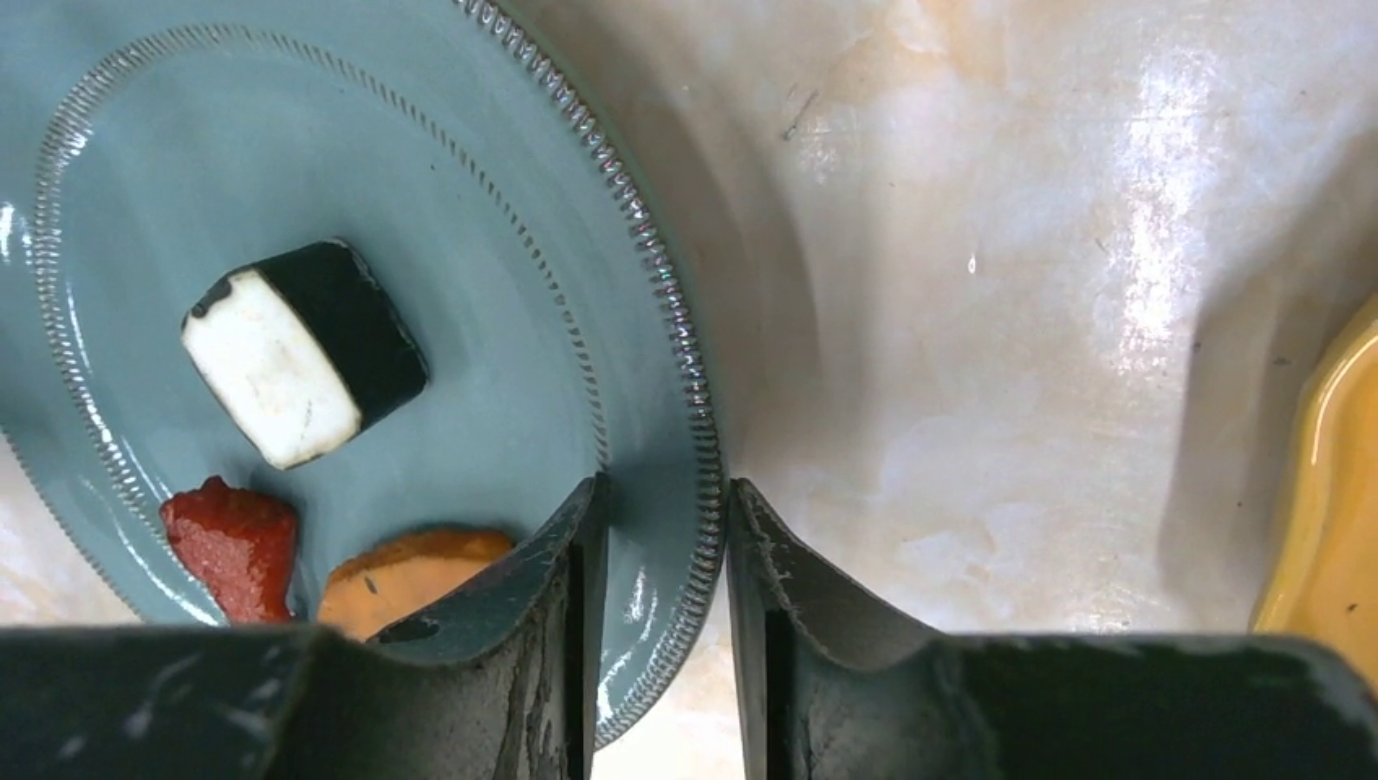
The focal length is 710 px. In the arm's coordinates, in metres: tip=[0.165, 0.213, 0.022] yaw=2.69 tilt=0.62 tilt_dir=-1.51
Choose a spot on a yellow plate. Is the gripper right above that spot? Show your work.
Yellow plate: pixel (1318, 602)
Where the gripper would land: (670, 491)
Error right in the picture ~ 0.116 m
Error up in the picture ~ -0.003 m
Picture right, in the arm's axes = (cos(yaw), sin(yaw)) = (cos(2.69), sin(2.69)) = (-0.900, 0.436)
Picture up, in the arm's axes = (-sin(yaw), cos(yaw)) = (-0.436, -0.900)
Move = error right * picture right + error up * picture up = 0.116 * (-0.900, 0.436) + (-0.003) * (-0.436, -0.900) = (-0.103, 0.053) m
New position = tip + move = (0.165, 0.213) + (-0.103, 0.053) = (0.062, 0.266) m
Length of the move = sqrt((-0.103)**2 + 0.053**2) = 0.116 m
Lined up (within 0.02 m)? 0.116 >= 0.02, so no
